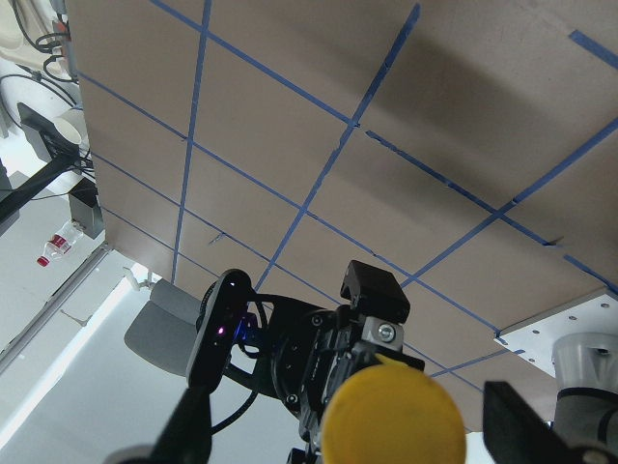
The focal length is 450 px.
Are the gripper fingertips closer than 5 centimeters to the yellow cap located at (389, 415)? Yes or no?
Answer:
Yes.
